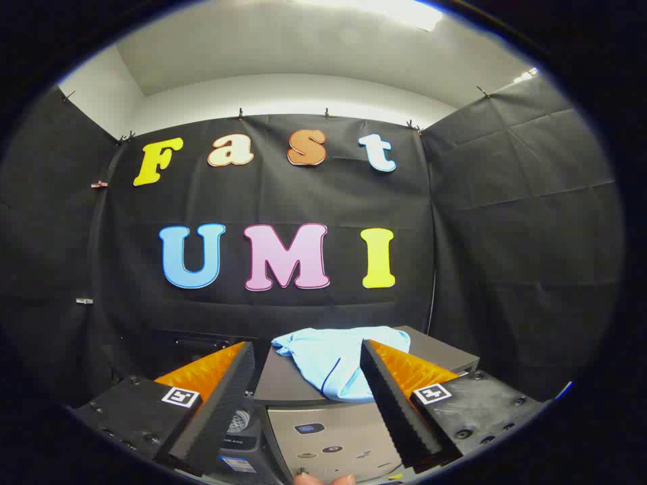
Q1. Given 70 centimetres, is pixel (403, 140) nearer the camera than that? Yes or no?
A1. No.

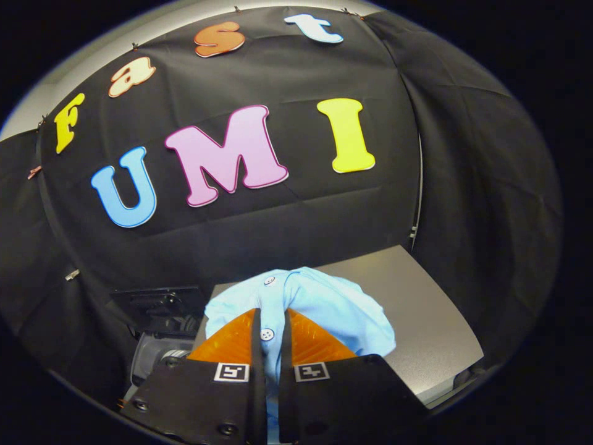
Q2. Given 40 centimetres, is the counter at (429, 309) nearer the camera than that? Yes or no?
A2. Yes.

